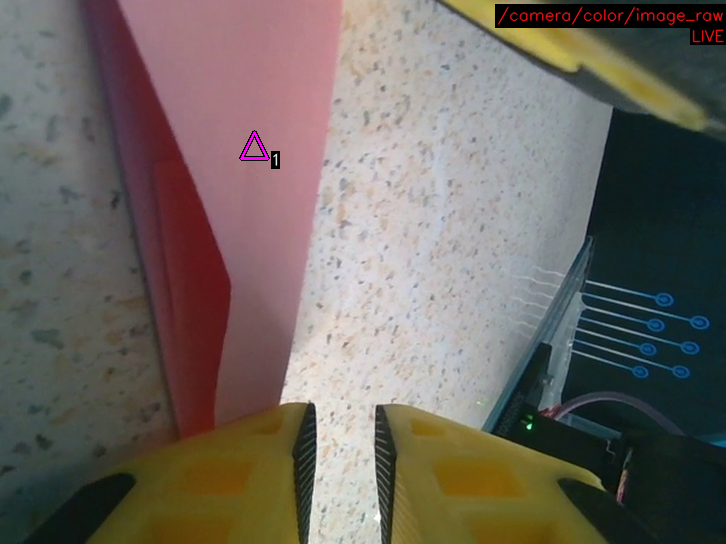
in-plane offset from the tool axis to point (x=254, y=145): 0.015 m left / 0.053 m up
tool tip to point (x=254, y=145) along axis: 0.010 m
